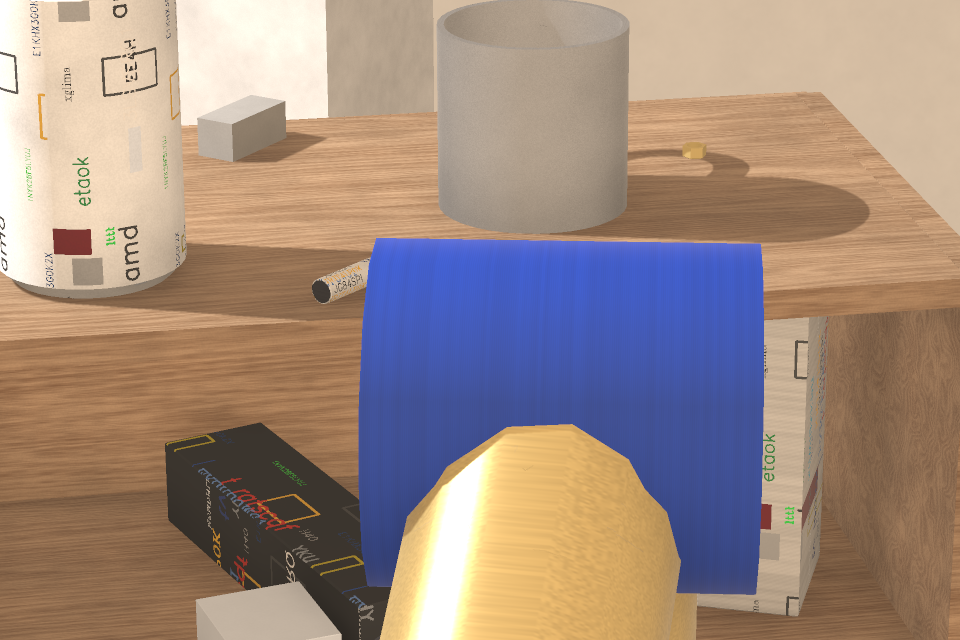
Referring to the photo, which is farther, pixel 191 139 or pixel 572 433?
pixel 191 139

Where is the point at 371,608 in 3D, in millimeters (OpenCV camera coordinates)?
(-46, 122, 1289)

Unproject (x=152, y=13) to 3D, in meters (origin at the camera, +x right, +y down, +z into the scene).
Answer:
(-0.128, -0.120, 1.193)

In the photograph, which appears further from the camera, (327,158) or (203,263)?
(327,158)

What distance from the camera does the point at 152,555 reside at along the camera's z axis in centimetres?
143.2

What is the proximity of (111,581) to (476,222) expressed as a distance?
255mm

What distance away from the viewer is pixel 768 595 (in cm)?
136.7

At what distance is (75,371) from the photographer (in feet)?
4.830

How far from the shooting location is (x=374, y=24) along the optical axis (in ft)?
10.367

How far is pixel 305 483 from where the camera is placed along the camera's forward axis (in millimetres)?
1406

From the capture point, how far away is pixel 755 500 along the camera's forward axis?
2.715 feet

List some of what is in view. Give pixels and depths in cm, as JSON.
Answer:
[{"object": "mug", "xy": [532, 115], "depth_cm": 127.7}, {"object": "block", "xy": [241, 128], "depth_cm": 139.0}]

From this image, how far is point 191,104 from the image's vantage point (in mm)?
3141

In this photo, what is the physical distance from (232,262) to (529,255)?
422mm

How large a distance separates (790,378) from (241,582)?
271 mm

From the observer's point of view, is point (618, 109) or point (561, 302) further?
point (618, 109)

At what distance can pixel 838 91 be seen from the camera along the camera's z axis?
440.1cm

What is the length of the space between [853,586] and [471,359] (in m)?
0.602
